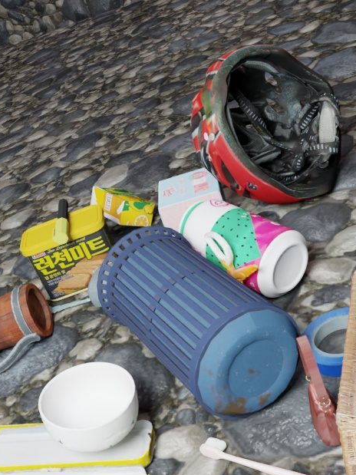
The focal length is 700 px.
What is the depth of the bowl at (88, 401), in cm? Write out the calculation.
Edge pixels: (38, 407), (138, 407)
True size ~ 10.6 cm
Size in the image = 138 - 38 = 100 px
Depth = focal length * true size / size in the image = 700 * 10.6 / 100 = 74.2 cm
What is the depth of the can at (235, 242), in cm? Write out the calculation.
Edge pixels: (185, 211), (304, 275)
True size ~ 17.4 cm
Size in the image = sqrt((304 - 185)**2 + (275 - 211)**2) = 135 px
Depth = focal length * true size / size in the image = 700 * 17.4 / 135 = 90.2 cm
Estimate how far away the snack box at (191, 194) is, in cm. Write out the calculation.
Edge pixels: (157, 208), (220, 187)
True size ~ 10.1 cm
Size in the image = sqrt((220 - 157)**2 + (208 - 187)**2) = 66 px
Depth = focal length * true size / size in the image = 700 * 10.1 / 66 = 107.1 cm
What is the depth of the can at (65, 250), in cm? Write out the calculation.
Edge pixels: (23, 255), (101, 207)
True size ~ 14.0 cm
Size in the image = sqrt((101 - 23)**2 + (255 - 207)**2) = 92 px
Depth = focal length * true size / size in the image = 700 * 14.0 / 92 = 106.5 cm
